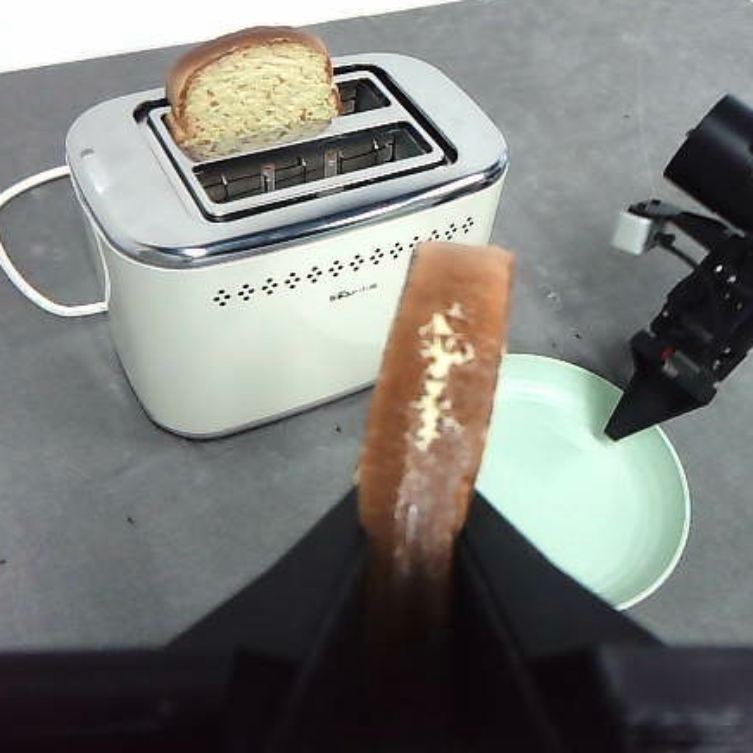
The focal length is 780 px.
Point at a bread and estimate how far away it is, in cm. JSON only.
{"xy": [437, 392], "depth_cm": 9.9}
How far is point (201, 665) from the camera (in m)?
0.056
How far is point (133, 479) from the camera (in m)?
0.508
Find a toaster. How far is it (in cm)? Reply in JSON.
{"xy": [287, 254], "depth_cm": 40.9}
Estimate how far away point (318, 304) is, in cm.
45.1
